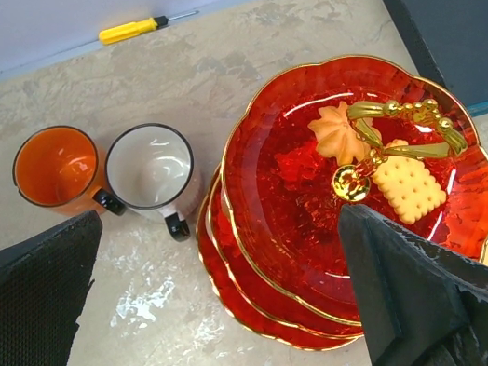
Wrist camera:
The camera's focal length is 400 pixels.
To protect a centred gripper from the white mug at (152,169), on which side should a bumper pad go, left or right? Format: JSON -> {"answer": "left"}
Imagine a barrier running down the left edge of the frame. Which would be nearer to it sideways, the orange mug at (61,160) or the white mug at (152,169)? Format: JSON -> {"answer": "the orange mug"}
